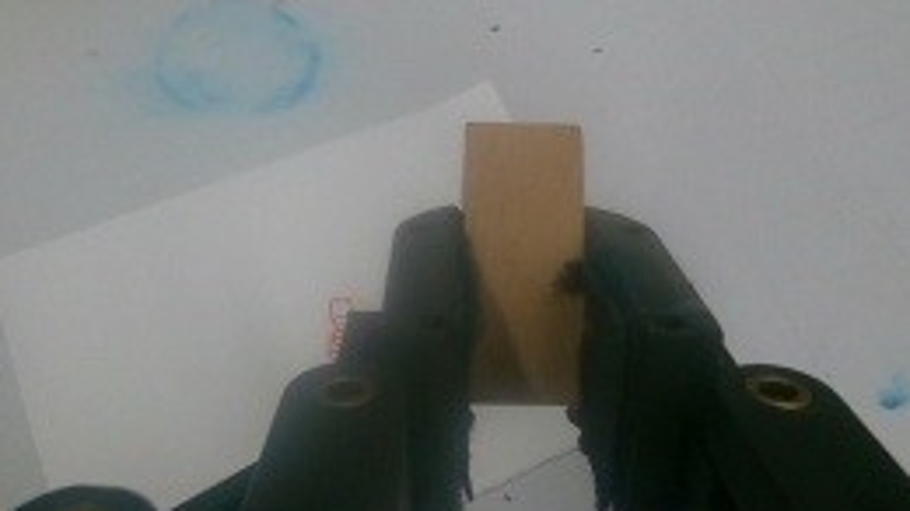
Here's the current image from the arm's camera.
The estimated width of the small wooden block at <523, 155> is 12 mm.
Taking its longest dimension, the small wooden block at <523, 155> measures about 35 mm.
In camera coordinates, the small wooden block at <523, 155> has a depth of 97 mm.
